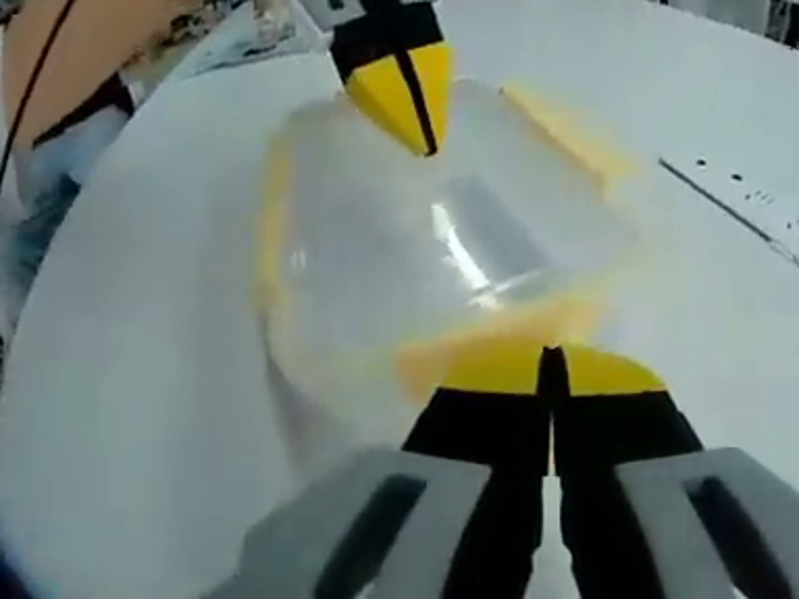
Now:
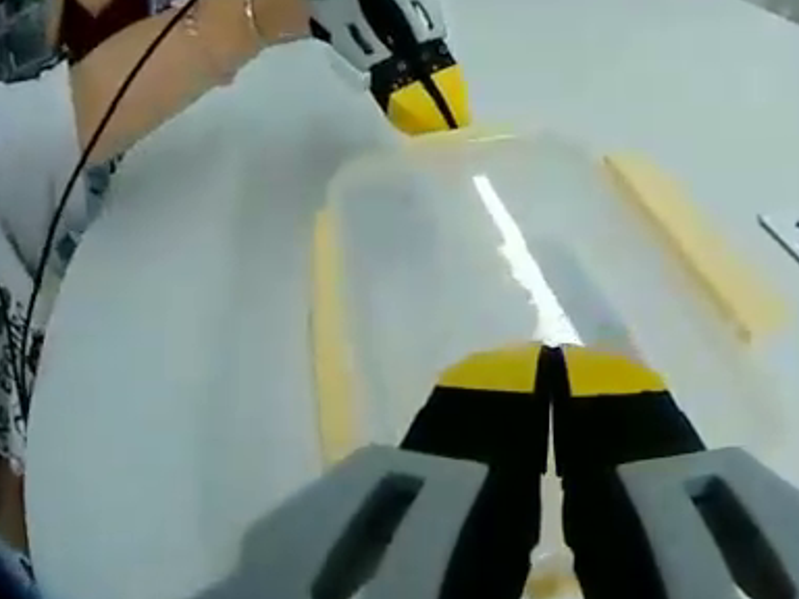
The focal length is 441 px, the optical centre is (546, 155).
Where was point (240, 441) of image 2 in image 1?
[198, 348]
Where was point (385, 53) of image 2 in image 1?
moved
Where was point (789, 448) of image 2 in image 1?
[694, 331]
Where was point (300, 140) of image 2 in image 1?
[260, 132]
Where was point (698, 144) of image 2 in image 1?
[606, 112]
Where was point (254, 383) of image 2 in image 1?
[215, 302]
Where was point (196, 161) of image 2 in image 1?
[169, 155]
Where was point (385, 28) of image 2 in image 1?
moved
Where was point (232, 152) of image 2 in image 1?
[200, 147]
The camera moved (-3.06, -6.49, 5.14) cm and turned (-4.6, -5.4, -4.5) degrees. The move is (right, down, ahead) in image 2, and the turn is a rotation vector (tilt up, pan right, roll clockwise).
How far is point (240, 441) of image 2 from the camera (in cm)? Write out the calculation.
Same point in image 1: (198, 348)
Lens distortion: too large to triangulate
Depth ~ 14.3 cm
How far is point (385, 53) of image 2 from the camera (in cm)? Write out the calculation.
Same point in image 1: it moved, so can't triangulate
Depth ~ 24.3 cm
